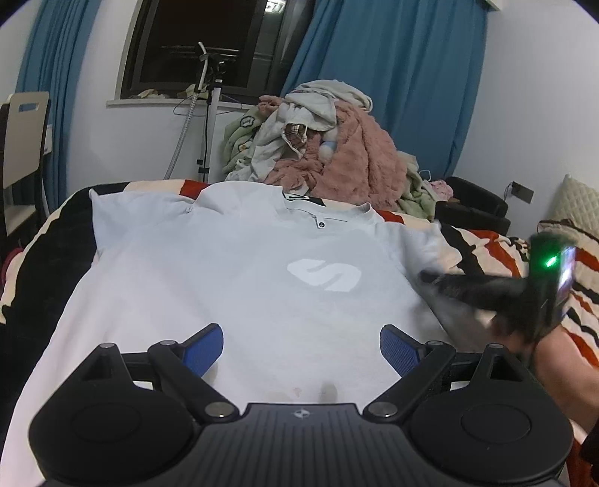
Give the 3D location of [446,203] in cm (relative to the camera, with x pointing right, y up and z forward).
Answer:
(73.5, 30.0, 126.7)

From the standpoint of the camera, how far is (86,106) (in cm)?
110.0

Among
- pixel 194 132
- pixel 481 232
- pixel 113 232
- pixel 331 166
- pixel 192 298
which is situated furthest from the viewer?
pixel 194 132

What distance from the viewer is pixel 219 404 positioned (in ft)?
0.205

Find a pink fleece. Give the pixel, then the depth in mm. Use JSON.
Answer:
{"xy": [352, 157], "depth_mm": 1092}

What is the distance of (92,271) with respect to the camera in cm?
24.9

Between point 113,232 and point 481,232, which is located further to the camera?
point 481,232

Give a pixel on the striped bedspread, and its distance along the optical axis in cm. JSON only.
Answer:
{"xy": [498, 247], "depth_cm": 70.8}

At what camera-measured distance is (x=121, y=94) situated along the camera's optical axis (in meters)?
1.203

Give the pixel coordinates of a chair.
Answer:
(23, 142)

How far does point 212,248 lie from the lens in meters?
0.365

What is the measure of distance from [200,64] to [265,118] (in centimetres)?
45.1

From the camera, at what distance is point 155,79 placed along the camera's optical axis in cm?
127.6

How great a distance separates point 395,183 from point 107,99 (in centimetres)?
171.7

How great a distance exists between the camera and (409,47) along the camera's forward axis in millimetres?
1370

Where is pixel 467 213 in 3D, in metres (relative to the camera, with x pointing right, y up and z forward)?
(0.863, 0.258, 1.269)

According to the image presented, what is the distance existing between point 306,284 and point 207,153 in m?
1.157

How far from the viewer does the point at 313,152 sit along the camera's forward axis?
118.0cm

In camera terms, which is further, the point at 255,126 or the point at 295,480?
the point at 255,126

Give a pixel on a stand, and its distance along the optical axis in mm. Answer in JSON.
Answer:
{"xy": [211, 112], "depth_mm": 1114}

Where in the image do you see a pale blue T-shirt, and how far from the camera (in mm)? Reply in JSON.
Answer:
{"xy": [243, 285], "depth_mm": 317}

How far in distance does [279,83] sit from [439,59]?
47.51 inches

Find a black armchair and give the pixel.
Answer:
[471,206]
